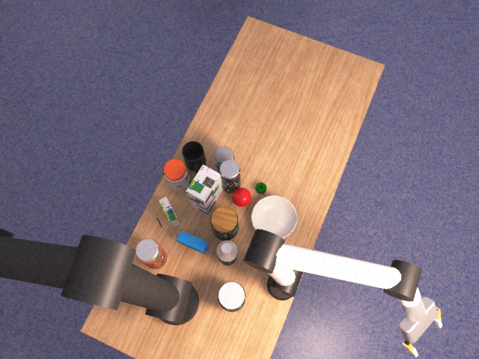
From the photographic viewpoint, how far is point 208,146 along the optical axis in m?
1.542

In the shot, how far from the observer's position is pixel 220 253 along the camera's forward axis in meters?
1.303

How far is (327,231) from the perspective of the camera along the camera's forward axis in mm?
2232

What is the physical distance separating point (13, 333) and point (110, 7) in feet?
6.221

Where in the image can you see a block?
(192, 242)

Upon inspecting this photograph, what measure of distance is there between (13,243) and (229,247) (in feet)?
1.941

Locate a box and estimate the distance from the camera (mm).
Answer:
(205,189), 1321 mm

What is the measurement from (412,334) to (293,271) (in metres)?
0.332

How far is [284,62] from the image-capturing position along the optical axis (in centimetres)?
165.2

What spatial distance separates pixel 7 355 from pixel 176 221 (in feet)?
4.225

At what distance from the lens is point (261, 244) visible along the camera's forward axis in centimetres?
95.5

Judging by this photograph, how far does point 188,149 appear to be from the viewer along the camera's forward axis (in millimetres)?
1482

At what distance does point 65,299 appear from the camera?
2.135 meters

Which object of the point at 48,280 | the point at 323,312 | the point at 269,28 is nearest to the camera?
the point at 48,280

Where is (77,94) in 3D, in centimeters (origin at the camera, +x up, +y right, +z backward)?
(48.0, -91.5, -250.4)

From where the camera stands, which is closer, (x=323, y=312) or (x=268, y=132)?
(x=268, y=132)

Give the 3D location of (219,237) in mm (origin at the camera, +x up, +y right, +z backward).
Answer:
(-182, -62, -1391)

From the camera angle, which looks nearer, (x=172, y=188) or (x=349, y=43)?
(x=172, y=188)

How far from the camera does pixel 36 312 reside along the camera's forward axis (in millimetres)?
2116
